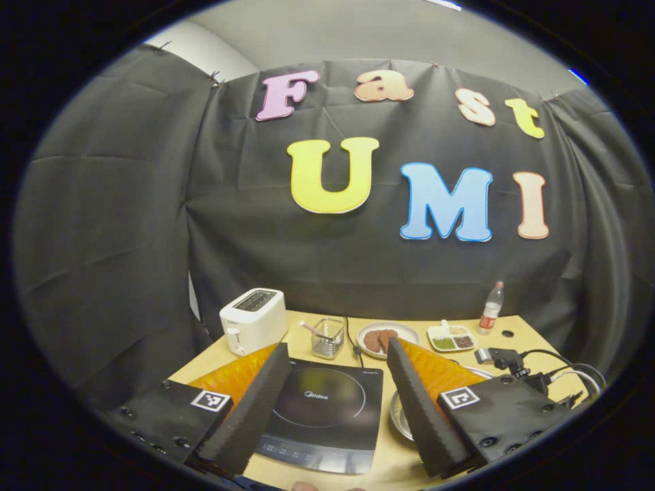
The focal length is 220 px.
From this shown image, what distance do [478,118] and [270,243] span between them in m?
1.094

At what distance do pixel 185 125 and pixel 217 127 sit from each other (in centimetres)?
16.4

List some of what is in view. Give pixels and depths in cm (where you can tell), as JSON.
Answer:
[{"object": "pot", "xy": [398, 417]}, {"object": "cooktop", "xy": [322, 409], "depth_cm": 32.3}]

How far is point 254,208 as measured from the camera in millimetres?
852

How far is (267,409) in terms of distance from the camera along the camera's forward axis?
8.2cm

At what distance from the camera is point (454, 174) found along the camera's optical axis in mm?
679

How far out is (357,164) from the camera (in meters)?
0.747

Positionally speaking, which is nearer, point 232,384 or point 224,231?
point 232,384

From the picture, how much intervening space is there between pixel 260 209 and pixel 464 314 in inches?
38.88

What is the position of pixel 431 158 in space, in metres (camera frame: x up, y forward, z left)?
(0.373, 0.691, -0.386)

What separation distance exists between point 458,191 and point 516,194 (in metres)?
0.277

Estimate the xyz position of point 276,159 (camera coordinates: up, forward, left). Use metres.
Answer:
(0.398, 0.807, 0.208)

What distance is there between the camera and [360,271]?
824 millimetres

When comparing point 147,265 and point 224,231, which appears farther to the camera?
point 224,231

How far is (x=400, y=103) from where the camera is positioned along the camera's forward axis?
676mm

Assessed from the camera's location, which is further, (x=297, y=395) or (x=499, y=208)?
(x=499, y=208)

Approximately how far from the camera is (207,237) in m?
0.900

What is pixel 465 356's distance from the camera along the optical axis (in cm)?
49.2
